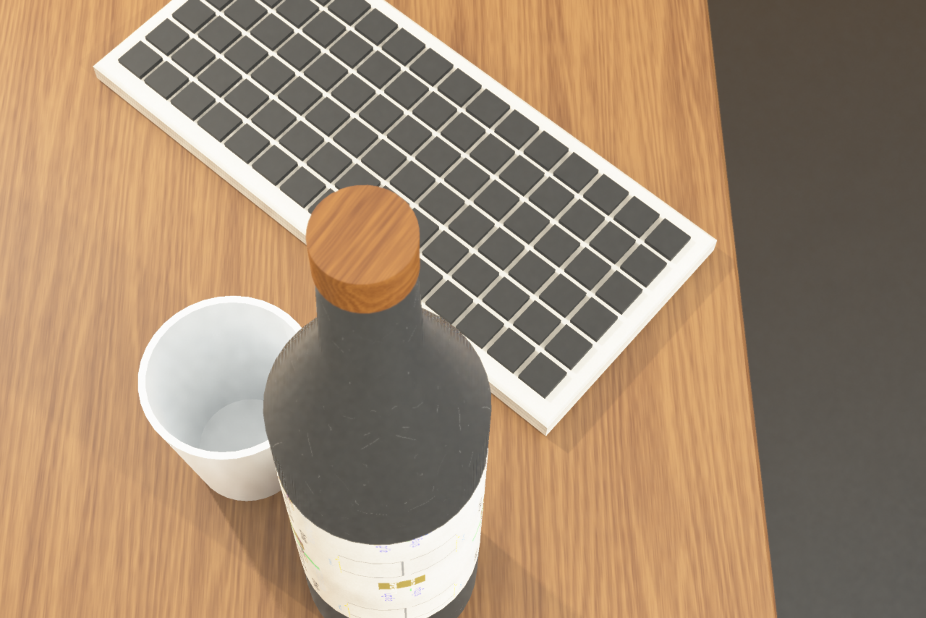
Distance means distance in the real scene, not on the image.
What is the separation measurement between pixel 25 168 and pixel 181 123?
0.269 feet

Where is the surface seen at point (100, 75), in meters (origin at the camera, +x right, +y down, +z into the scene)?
(-0.186, -0.120, 0.766)

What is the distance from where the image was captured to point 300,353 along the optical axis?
465mm

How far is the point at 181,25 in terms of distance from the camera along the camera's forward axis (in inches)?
30.46

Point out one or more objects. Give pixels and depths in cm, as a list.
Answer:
- bottle [379, 423]: 45.4 cm

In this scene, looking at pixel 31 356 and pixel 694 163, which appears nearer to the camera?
pixel 31 356

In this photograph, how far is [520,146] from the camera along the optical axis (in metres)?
0.742

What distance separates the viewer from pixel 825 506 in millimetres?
1576

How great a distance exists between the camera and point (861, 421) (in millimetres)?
1619

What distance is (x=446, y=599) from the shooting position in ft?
1.992

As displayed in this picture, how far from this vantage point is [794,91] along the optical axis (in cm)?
180.8

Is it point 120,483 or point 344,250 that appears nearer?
point 344,250

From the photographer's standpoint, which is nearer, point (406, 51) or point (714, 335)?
point (714, 335)

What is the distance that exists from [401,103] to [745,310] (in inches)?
39.09

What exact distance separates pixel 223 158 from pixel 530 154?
15.2cm

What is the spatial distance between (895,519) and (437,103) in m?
0.998

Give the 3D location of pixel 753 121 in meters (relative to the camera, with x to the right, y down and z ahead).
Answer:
(0.348, -0.224, 1.788)

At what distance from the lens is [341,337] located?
0.420 meters
